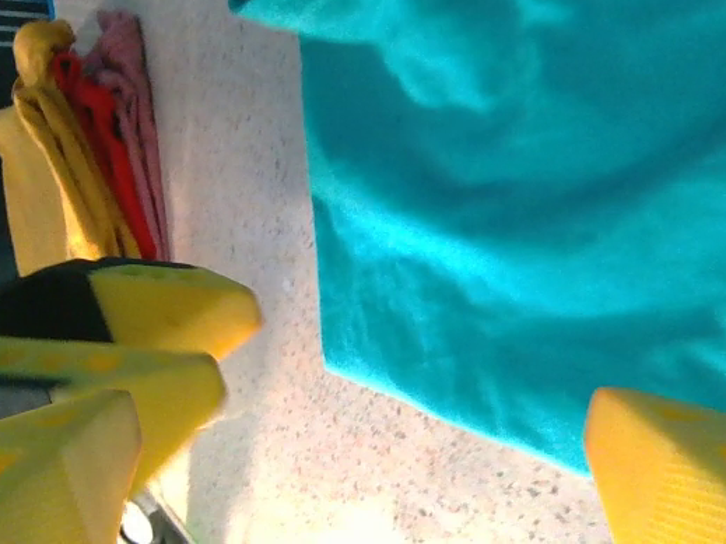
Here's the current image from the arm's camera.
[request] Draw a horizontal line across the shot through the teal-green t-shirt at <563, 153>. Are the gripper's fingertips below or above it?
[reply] below
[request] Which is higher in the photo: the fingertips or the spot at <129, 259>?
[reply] the spot at <129, 259>
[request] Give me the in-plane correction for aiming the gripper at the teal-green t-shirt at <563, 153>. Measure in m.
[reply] right by 0.061 / up by 0.016
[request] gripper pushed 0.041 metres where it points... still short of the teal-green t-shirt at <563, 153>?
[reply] yes
